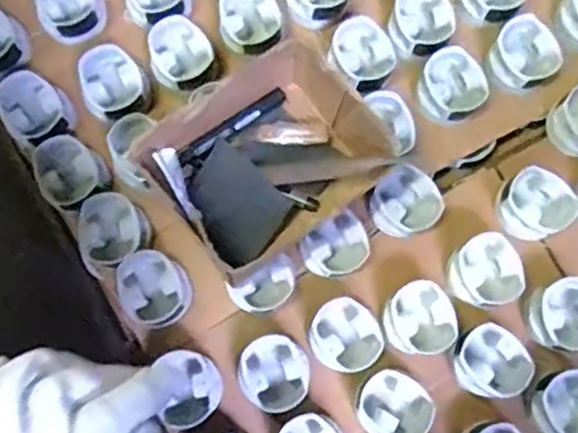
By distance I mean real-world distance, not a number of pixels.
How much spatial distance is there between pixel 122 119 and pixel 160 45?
0.100 meters

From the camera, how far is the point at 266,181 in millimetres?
646

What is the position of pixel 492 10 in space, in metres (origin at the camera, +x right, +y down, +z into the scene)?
(0.240, -0.241, 0.767)

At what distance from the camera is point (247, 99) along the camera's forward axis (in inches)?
26.56

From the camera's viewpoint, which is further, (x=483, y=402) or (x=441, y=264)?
(x=441, y=264)

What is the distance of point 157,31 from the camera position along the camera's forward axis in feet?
2.418

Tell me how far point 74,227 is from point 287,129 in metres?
0.258

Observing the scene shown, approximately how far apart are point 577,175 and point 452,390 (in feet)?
0.971

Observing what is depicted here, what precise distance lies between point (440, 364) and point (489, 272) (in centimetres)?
11.3

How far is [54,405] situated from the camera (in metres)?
0.279

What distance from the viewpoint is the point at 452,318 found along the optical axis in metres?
0.672

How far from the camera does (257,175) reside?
2.140ft

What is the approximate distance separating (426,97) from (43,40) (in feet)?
1.512

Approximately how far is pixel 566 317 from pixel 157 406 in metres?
0.521

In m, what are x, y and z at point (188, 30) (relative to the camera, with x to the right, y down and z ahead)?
(-0.115, -0.212, 0.745)

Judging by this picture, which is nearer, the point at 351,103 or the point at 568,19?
the point at 351,103

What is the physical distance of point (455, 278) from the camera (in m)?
0.699

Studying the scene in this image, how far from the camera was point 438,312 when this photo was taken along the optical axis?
2.216 ft

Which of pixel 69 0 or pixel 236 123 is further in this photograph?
pixel 69 0

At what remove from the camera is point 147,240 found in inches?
27.42

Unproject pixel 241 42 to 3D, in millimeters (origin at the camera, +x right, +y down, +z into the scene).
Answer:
(-54, -197, 740)
